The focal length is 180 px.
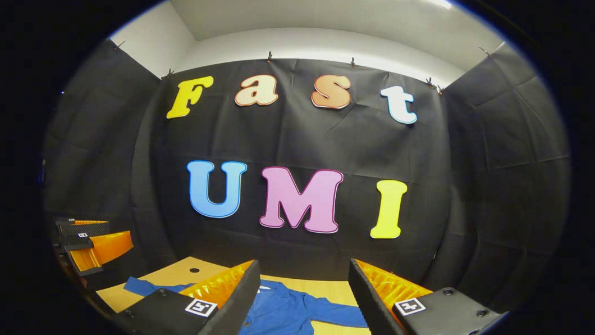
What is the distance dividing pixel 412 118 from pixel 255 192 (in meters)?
0.968

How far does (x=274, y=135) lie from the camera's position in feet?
2.823

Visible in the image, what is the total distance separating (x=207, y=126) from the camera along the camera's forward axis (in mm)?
869

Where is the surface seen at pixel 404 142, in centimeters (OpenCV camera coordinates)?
(55.3, -16.1, 81.5)

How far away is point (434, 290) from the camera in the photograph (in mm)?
544

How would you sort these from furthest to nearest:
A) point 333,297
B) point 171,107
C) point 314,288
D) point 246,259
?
point 171,107
point 246,259
point 314,288
point 333,297

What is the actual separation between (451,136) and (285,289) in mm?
1340

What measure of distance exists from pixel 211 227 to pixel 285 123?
71.6cm

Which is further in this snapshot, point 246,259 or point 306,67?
point 306,67

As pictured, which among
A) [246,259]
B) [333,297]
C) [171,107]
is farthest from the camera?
[171,107]

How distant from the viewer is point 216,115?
876 millimetres

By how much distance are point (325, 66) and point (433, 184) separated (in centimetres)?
99.1

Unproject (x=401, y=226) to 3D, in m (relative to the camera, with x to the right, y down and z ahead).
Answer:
(0.513, 0.316, 0.734)

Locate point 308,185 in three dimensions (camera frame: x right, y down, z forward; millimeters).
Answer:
(49, 92, 795)

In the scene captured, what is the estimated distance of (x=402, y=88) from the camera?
0.896m

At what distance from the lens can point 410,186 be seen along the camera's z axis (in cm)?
76.8

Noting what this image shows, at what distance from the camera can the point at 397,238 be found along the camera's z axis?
0.725 metres

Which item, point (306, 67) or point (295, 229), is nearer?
point (295, 229)

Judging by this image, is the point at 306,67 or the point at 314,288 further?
the point at 306,67

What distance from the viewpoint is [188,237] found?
2.677 ft

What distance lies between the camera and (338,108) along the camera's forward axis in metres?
0.871

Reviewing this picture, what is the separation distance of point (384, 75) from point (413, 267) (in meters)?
1.323

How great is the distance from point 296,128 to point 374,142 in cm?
38.9
